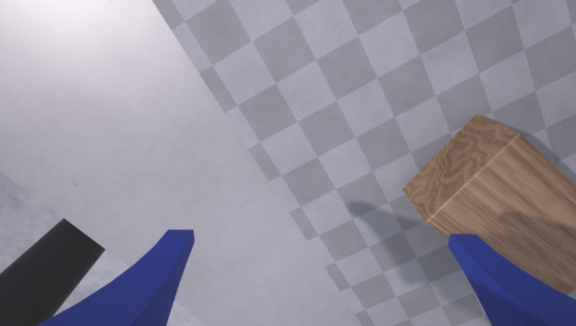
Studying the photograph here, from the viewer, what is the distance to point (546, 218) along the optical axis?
0.15 meters

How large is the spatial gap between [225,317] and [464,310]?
149mm

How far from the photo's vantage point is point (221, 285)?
0.661 ft

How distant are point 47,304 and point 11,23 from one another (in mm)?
437

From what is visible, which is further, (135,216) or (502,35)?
(135,216)

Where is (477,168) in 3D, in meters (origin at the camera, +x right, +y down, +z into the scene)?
(0.079, 0.002, 0.141)

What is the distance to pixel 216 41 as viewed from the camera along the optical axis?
0.15 m

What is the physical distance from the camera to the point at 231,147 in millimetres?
169

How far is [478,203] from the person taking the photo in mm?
144

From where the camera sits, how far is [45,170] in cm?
17.2

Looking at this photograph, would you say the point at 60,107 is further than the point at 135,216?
No

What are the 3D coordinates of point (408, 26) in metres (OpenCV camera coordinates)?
(0.053, -0.060, 0.148)

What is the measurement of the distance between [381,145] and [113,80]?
131 mm

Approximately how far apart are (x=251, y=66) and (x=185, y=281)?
13.1cm

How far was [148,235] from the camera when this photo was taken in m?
0.19

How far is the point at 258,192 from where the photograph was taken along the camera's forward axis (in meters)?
0.18

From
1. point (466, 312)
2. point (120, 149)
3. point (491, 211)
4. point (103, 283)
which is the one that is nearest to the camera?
point (491, 211)
